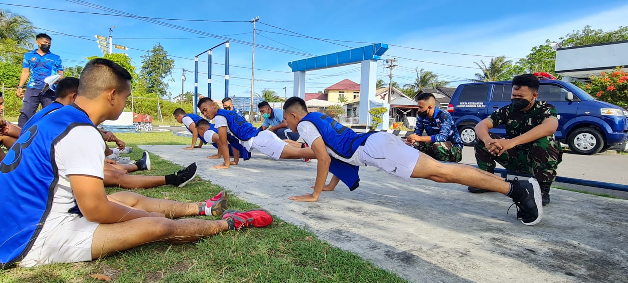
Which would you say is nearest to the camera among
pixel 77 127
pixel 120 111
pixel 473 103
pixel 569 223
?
pixel 77 127

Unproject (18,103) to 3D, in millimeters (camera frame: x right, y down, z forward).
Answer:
(-19333, -2502, 21641)

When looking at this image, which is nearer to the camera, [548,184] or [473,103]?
[548,184]

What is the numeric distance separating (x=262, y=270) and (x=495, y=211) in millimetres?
2434

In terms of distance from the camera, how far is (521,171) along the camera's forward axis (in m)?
3.73

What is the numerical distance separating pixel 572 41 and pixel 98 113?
34.4 meters

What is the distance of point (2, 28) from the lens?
28.0m

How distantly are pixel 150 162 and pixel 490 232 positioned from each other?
4.44 m

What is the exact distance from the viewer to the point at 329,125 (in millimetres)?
3430

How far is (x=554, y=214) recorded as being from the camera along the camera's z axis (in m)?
3.05

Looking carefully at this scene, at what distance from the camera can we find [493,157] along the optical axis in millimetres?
3854

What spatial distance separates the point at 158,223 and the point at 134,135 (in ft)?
43.6

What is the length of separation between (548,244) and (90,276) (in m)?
2.83

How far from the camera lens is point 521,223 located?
277 cm

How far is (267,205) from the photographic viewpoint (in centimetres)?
315

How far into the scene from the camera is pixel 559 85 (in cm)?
838

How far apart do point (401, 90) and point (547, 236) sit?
5204cm

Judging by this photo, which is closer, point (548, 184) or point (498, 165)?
point (548, 184)

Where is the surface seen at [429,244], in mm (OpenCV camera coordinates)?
(782, 697, 2248)

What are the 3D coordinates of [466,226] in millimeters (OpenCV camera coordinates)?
(1228, 683, 2674)

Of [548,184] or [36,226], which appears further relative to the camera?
[548,184]

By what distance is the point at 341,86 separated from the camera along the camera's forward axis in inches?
2322

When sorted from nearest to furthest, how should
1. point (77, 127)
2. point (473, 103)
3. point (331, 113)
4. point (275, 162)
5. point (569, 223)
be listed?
point (77, 127) → point (569, 223) → point (275, 162) → point (473, 103) → point (331, 113)
